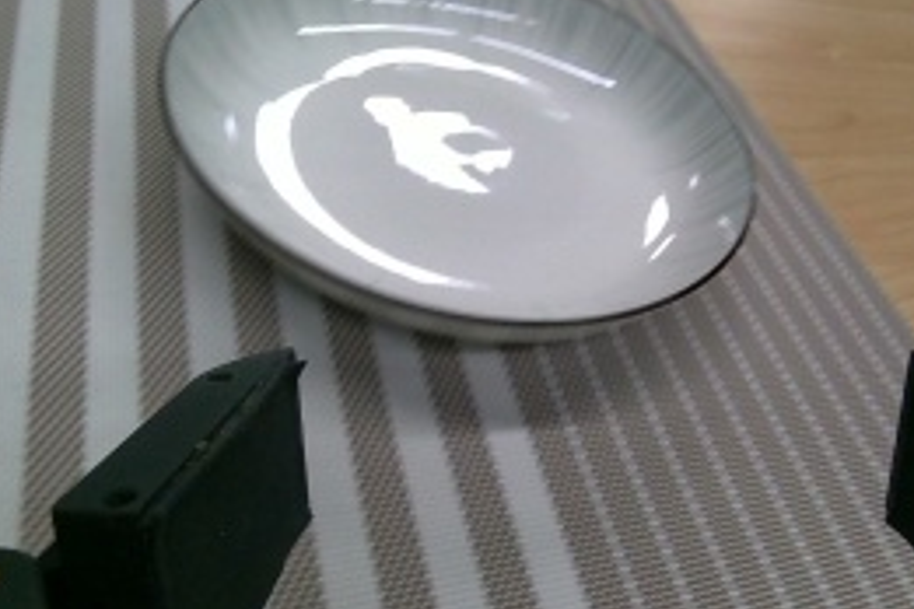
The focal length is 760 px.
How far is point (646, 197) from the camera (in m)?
0.26
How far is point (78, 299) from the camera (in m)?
0.19
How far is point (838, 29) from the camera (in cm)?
41.1
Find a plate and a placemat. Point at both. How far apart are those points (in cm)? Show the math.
Plate: at (453, 138), depth ~ 25.9 cm
Placemat: at (607, 586), depth ~ 17.7 cm
Difference in the image plane ~ 13.5 cm
Depth difference = 25.9 - 17.7 = 8.2 cm
Straight-line distance = sqrt(difference in the image plane**2 + depth difference**2) = sqrt(13.5**2 + 8.2**2) = 15.8 cm
